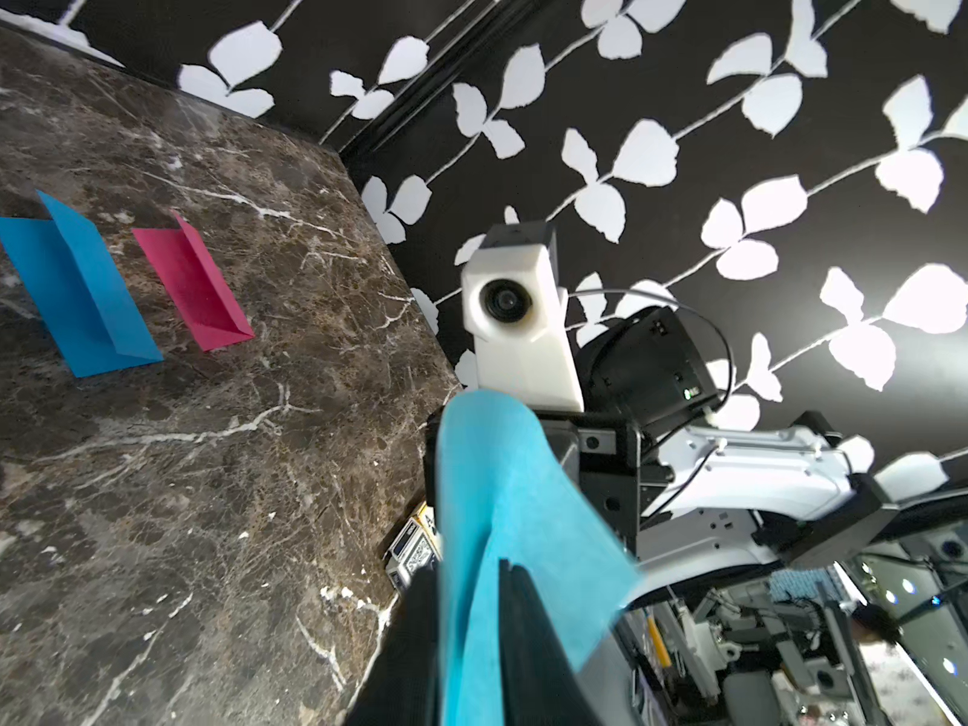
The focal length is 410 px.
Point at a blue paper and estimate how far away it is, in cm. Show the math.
Pixel: (58, 253)
Endpoints: (40, 220), (120, 368)
Size in the image = sqrt((120 - 40)^2 + (368 - 220)^2) = 168 px
Real size: about 11.9 cm
Distance = focal length * real size / size in the image = 410 * 11.9 / 168 = 29.0 cm
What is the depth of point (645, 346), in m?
0.224
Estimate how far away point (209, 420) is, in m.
0.344
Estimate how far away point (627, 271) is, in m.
0.741
